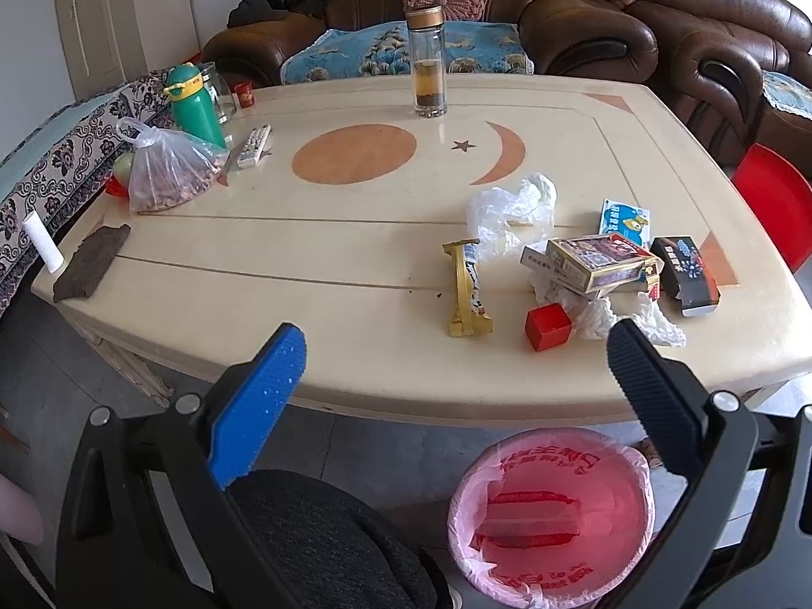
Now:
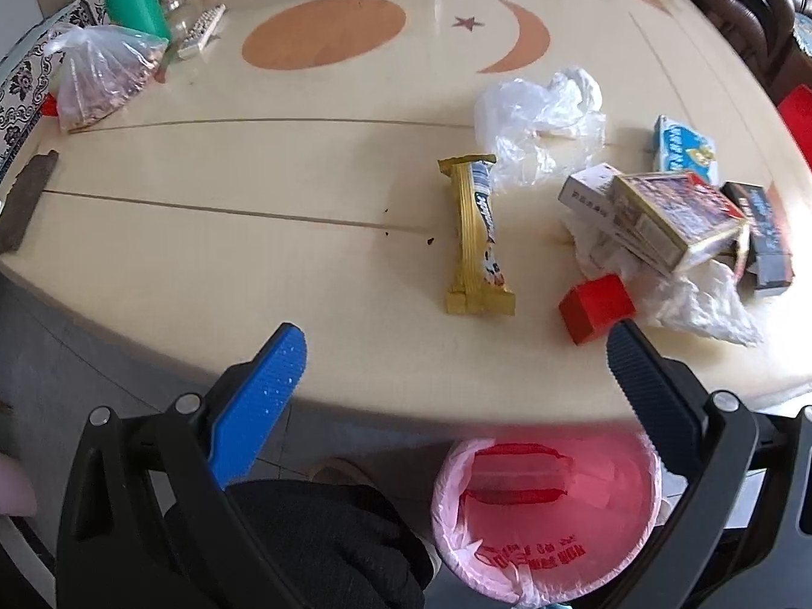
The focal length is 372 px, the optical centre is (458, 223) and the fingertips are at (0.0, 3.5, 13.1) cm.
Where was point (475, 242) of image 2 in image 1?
[466, 290]
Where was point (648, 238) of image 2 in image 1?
[570, 274]
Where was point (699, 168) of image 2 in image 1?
[632, 231]
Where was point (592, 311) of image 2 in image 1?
[541, 326]
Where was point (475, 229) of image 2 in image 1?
[466, 282]
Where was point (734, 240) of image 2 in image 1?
[642, 271]
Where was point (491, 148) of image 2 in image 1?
[476, 234]
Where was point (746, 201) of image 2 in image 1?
[671, 248]
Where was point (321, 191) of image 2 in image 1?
[358, 267]
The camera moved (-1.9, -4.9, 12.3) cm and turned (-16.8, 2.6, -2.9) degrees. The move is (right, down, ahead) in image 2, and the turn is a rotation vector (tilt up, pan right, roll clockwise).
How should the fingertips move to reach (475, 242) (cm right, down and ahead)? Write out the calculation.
In image 1: (466, 290)
Lens distortion: small
Corrected for the turn = (466, 290) rotated by (16.8, -2.6, 2.9) degrees = (448, 180)
Shift in y = 180 - 242 = -62 px
Pixels from centre = 180 - 223 = -43 px
Depth = (focal length * move down - pixels from centre * move ahead) / shift = (372 * (-4.9) - (-43) * 12.3) / (-62) = (-1822.8 - (-528.9)) / (-62) = -1293.9 / (-62) = 20.9 cm
Right of the camera = (x - centre x) * depth / focal length = (475 - 458) * 20.9 / 372 = 1.0 cm
Down from the camera = (y - centre y) * depth / focal length = (242 - 223) * 20.9 / 372 = 1.1 cm
Offset = (right, down, depth) - fingertips = (1.0, 1.1, 20.9) - (0.0, 3.5, 13.1) = (1.0, -2.4, 7.8) cm
Between the fingers? no
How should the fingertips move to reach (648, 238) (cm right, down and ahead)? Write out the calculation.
In image 1: (570, 274)
Lens distortion: too large to triangulate
Depth: about 16.9 cm
Right of the camera: about 9.5 cm
Down from the camera: about 0.8 cm
Offset = (right, down, depth) - fingertips = (9.5, 0.8, 16.9) - (0.0, 3.5, 13.1) = (9.5, -2.7, 3.8) cm
Between the fingers? no
